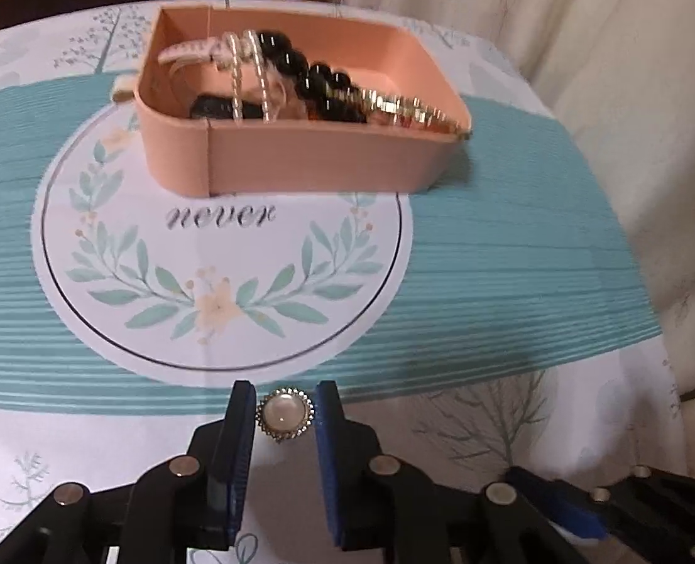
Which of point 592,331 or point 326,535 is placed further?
point 592,331

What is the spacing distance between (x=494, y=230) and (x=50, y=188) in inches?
10.32

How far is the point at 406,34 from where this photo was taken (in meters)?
0.237

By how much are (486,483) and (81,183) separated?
0.256 metres

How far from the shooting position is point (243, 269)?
17.1 centimetres

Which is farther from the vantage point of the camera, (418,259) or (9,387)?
(418,259)

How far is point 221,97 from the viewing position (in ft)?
0.648

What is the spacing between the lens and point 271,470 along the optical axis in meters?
0.136

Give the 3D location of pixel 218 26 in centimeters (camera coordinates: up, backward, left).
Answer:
(17.4, -20.7, 7.9)

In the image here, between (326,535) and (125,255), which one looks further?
(125,255)

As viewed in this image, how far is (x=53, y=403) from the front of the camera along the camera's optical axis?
0.118 meters

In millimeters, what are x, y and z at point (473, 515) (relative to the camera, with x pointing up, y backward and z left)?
(-46, -65, -27)

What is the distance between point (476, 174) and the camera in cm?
25.2

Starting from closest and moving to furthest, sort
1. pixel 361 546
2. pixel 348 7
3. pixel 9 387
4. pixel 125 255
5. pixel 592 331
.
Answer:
pixel 361 546 → pixel 9 387 → pixel 125 255 → pixel 592 331 → pixel 348 7

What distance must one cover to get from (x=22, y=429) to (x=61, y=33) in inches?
13.19

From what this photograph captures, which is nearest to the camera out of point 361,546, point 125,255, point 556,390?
point 361,546

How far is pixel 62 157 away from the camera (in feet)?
0.553

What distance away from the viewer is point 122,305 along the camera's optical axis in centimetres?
14.6

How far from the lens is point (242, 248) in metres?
0.175

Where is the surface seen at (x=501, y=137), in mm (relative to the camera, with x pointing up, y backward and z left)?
(118, -287, -131)

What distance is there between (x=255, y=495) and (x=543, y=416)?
0.152 m

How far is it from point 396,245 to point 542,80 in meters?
0.374

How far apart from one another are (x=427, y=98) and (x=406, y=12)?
1.438 feet
